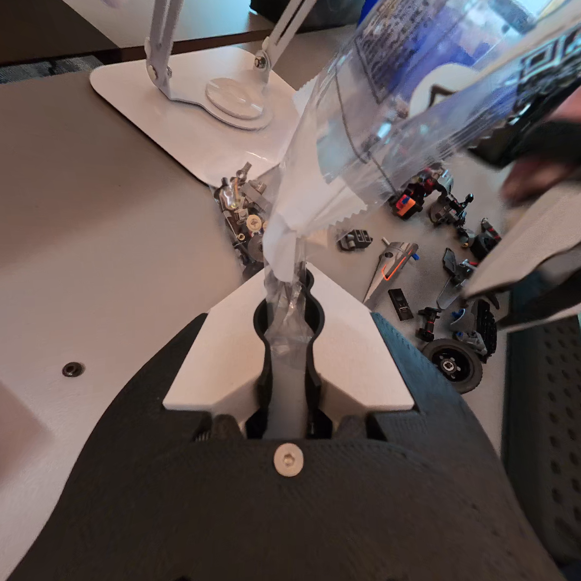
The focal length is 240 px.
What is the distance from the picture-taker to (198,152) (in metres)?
0.224

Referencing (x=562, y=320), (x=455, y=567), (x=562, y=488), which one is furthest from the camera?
(x=562, y=320)

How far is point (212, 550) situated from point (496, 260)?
169 millimetres

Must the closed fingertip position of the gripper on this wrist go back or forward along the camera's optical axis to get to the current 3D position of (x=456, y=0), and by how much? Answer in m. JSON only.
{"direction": "back", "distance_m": 0.108}

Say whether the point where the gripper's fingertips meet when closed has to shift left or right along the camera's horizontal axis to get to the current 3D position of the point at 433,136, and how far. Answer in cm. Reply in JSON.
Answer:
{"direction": "right", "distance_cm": 3.0}

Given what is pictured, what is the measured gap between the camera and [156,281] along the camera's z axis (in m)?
0.167

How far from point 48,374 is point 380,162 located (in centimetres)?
17.9

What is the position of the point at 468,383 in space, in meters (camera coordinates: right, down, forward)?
(0.136, 0.071, 0.187)

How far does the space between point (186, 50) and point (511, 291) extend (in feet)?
1.663

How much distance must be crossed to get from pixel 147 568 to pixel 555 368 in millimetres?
373

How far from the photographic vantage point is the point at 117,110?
0.703ft

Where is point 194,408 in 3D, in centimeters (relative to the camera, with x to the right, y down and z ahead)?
(-2.5, 3.0, 6.2)

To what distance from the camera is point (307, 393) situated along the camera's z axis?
0.163m

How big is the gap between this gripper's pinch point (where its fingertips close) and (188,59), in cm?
29.7

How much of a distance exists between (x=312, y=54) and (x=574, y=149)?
1.467 ft

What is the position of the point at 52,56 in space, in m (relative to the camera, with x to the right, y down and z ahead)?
(-0.208, -0.204, 0.213)

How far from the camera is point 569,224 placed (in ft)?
0.379

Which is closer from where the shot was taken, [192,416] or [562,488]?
[192,416]

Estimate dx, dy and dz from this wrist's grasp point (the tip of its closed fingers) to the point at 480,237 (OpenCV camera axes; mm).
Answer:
(259, -57, 181)

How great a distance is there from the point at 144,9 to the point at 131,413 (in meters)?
0.452

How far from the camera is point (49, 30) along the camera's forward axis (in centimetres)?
22.3

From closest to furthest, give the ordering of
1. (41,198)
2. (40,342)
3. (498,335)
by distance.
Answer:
(40,342), (41,198), (498,335)

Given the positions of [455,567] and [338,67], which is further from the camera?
[338,67]

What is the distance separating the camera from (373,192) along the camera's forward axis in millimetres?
63

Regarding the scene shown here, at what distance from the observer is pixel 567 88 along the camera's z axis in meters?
0.157

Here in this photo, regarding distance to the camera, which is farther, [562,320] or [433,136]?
[562,320]

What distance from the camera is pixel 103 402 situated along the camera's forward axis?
13.1cm
